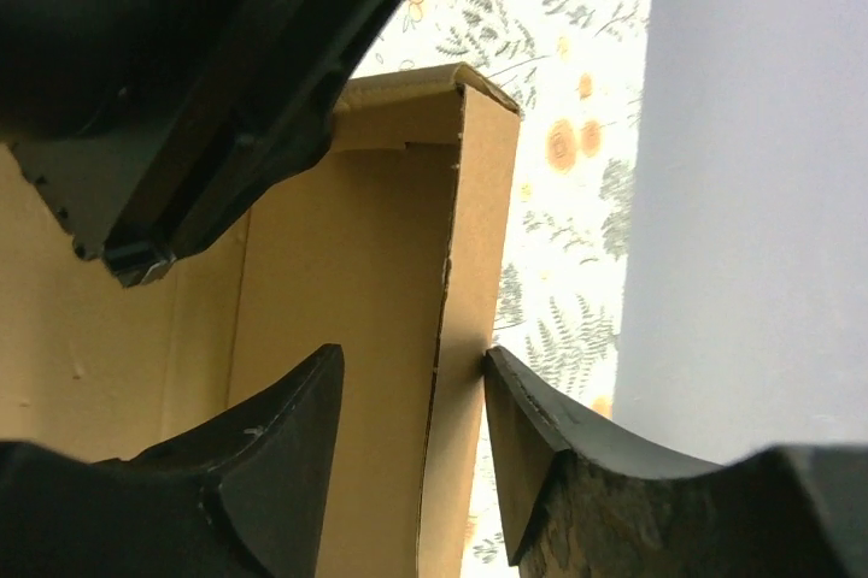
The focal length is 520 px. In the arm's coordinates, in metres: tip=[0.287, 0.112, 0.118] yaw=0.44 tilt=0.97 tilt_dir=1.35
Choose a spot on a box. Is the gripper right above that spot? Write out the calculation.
Box: pixel (66, 361)
Spot straight below the gripper: (412, 359)
Offset right in the image ≈ -0.071 m
Offset up in the image ≈ -0.010 m
Image right, in the arm's axes = (cos(yaw), sin(yaw)) = (cos(0.44), sin(0.44)) = (0.905, 0.426)
Image up, in the arm's axes = (-sin(yaw), cos(yaw)) = (-0.426, 0.905)
Move = offset right × image right + offset up × image up = -0.071 × (0.905, 0.426) + (-0.010) × (-0.426, 0.905) = (-0.060, -0.039) m
Goal = tip + move = (0.287, 0.112) + (-0.060, -0.039) = (0.227, 0.073) m
Distance to move = √((-0.060)² + (-0.039)²) = 0.072 m
Lined up (within 0.02 m)? 0.072 ≥ 0.02, so no
